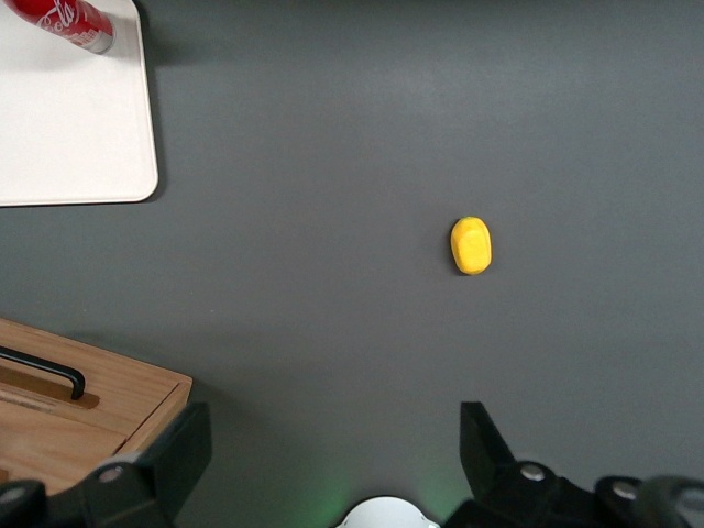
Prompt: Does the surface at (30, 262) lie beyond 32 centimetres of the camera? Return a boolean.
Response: True

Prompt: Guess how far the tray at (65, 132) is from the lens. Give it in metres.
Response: Approximately 0.558 metres

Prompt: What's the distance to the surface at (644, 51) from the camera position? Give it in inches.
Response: Approximately 22.5 inches

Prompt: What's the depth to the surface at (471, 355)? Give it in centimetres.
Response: Approximately 64.6 centimetres

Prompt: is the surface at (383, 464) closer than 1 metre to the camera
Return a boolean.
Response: True

